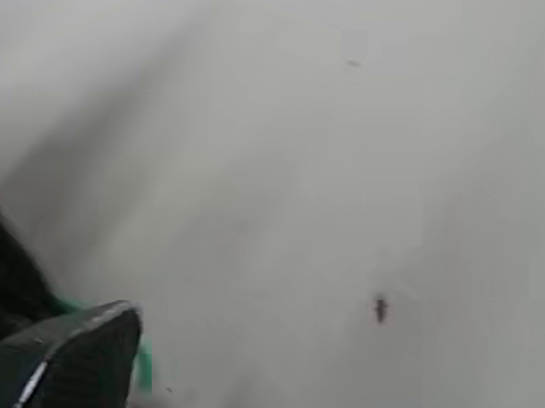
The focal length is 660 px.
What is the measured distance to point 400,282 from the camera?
0.528 feet

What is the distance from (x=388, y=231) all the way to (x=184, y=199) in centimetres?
5.8

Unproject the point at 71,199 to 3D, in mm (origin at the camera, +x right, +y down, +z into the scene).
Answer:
(-58, -1, 195)

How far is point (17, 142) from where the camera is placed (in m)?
0.216

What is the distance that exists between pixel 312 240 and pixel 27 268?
0.070m

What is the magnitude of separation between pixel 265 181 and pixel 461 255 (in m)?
0.059

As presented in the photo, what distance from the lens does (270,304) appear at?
161 millimetres

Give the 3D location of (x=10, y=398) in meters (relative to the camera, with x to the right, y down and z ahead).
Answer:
(-0.026, 0.019, 0.066)

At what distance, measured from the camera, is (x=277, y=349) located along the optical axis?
0.501 ft

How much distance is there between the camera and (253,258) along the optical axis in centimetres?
17.1

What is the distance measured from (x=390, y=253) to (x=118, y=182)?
0.083 metres

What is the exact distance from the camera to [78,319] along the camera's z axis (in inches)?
3.54

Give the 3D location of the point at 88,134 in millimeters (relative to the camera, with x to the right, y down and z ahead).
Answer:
(-58, -22, 215)

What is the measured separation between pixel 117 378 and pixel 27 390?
0.024 metres

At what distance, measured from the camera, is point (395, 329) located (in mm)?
152

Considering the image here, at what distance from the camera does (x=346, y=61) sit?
22.4cm

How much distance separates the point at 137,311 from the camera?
4.05 inches
